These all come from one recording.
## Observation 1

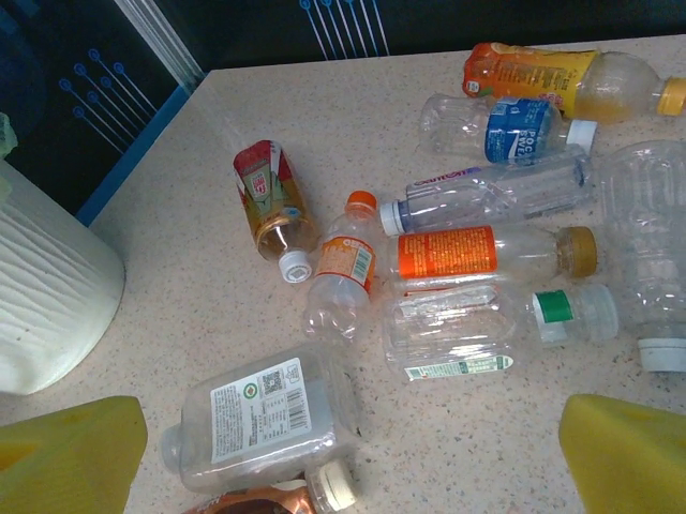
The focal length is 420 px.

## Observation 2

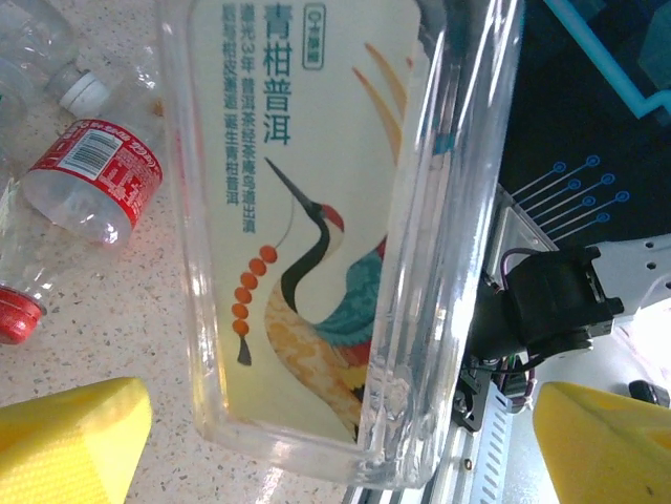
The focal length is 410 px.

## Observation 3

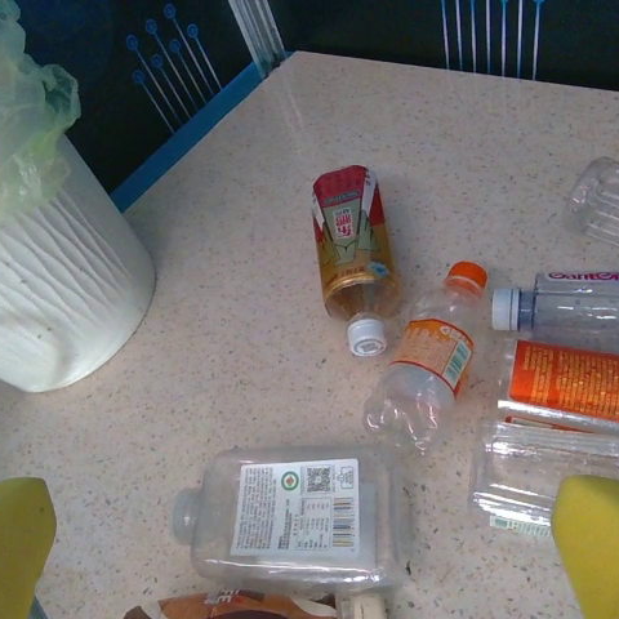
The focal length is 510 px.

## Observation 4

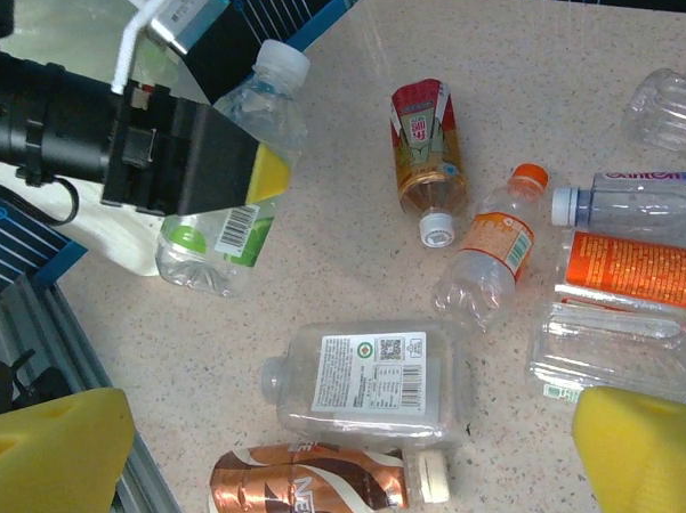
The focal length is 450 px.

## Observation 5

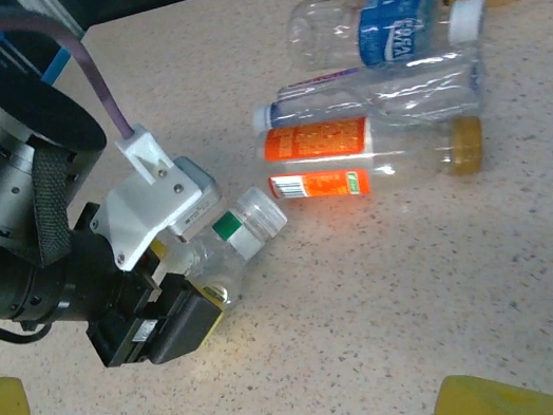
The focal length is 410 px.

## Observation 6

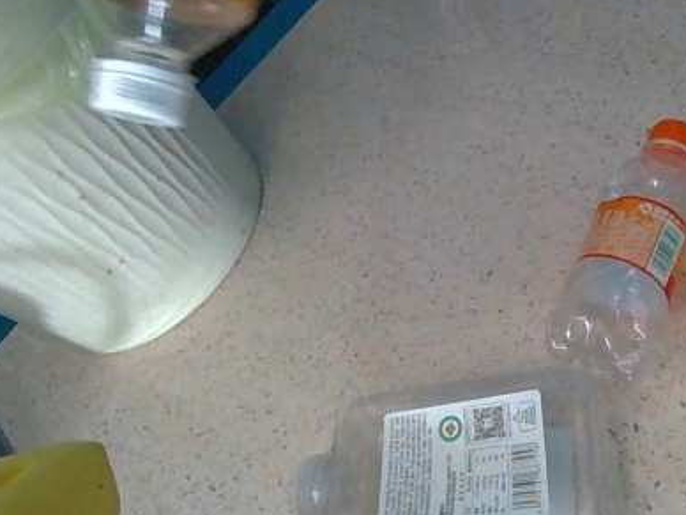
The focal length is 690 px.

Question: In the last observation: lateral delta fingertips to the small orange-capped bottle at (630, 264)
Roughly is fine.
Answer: The lateral move that lines the hand up with the small orange-capped bottle at (630, 264) is 89 millimetres to the right.

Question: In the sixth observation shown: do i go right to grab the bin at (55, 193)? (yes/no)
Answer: No.

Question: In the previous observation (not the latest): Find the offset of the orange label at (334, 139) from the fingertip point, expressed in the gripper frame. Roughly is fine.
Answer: The move that takes the tool tip to the orange label at (334, 139), in its own frame, is 77 millimetres to the right, 8 millimetres up and 233 millimetres forward.

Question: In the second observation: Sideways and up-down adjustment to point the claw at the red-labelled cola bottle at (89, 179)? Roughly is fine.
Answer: Getting the TCP in line with the red-labelled cola bottle at (89, 179) takes 137 millimetres to the left and 8 millimetres up.

